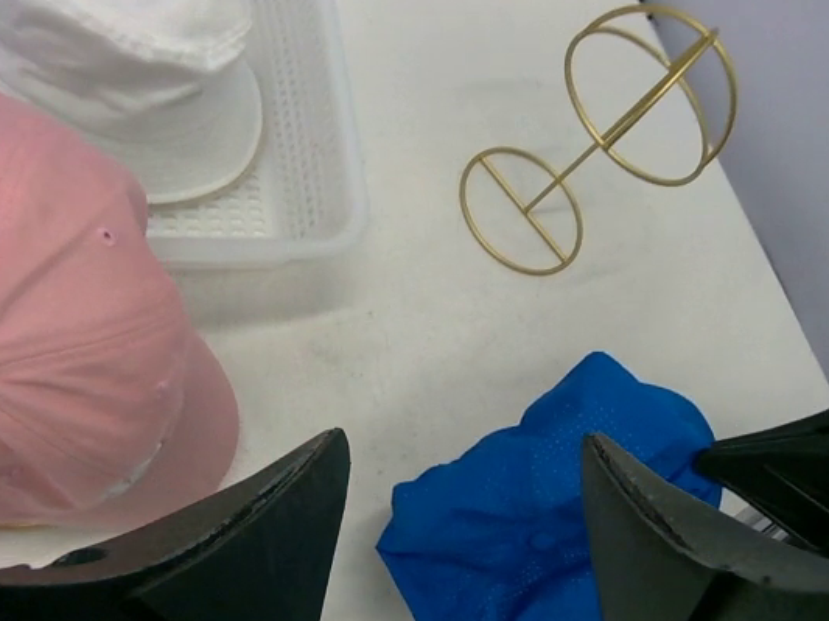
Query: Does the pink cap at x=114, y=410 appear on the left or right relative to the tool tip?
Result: Left
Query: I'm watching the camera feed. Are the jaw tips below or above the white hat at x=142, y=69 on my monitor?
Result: Below
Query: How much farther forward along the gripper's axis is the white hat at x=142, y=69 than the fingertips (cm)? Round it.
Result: ~27 cm
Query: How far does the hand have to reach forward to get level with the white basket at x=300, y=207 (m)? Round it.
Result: ~0.31 m
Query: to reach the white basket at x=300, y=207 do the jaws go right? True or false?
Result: False
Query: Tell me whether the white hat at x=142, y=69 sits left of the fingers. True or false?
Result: True
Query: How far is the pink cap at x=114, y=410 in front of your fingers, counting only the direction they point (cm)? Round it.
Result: ~5 cm
